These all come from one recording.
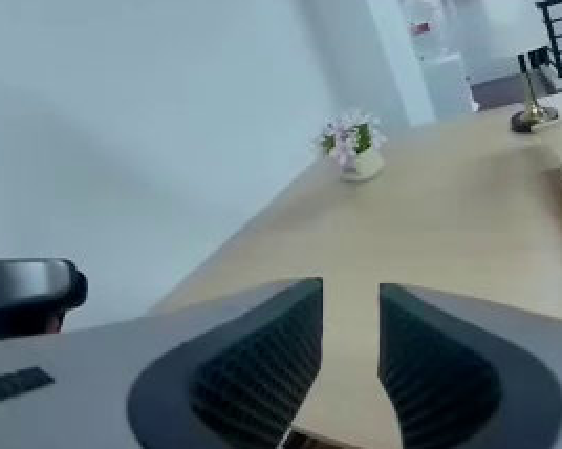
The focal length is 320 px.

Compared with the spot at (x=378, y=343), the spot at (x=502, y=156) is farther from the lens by 19.2 cm.
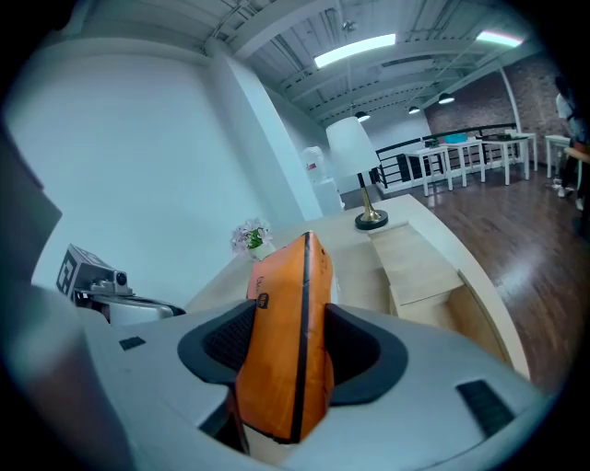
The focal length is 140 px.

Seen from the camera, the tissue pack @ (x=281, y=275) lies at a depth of 10.2 cm.
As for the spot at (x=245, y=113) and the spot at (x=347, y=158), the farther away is the spot at (x=245, y=113).
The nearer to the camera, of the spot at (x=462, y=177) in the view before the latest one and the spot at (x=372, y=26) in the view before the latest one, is the spot at (x=462, y=177) in the view before the latest one.
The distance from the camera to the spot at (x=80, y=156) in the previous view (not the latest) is 63.4 cm.
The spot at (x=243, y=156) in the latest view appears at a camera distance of 108.6 cm.
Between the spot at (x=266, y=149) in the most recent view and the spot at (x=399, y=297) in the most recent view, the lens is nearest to the spot at (x=399, y=297) in the most recent view.
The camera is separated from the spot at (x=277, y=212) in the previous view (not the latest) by 92.0 cm.
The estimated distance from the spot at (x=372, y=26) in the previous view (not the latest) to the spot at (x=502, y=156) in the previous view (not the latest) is 93.6 cm.
